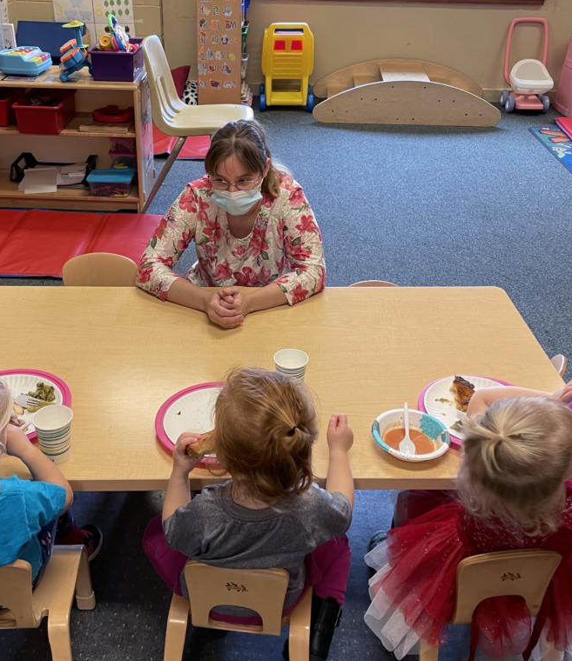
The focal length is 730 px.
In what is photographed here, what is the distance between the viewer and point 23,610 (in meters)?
1.35

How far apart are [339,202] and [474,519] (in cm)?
297

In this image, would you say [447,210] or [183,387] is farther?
[447,210]

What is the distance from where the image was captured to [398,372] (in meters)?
1.64

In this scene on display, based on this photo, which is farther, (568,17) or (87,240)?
(568,17)

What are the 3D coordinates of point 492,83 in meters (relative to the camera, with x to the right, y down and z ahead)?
(1.63, -1.96, 5.95)

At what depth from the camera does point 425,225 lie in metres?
3.96

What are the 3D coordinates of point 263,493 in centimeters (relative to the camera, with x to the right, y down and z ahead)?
(-4, 27, 121)

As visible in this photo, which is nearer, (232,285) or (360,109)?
(232,285)

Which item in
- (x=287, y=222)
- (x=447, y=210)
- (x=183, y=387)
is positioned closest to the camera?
(x=183, y=387)

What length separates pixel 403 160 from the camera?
482cm

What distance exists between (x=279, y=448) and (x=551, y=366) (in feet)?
2.59

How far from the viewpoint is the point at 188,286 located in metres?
1.86

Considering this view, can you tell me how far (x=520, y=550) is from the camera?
4.36ft

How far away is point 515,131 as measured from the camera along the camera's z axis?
537 centimetres

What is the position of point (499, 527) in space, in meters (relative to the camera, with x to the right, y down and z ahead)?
(0.40, 0.37, 1.38)

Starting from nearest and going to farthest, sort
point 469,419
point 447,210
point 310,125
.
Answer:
1. point 469,419
2. point 447,210
3. point 310,125

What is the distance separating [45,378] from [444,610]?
947 mm

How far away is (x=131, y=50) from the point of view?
11.6ft

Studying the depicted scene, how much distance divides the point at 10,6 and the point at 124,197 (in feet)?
8.28

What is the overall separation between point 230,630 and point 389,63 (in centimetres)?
509

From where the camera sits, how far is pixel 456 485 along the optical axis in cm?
135

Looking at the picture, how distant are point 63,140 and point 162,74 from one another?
25.4 inches
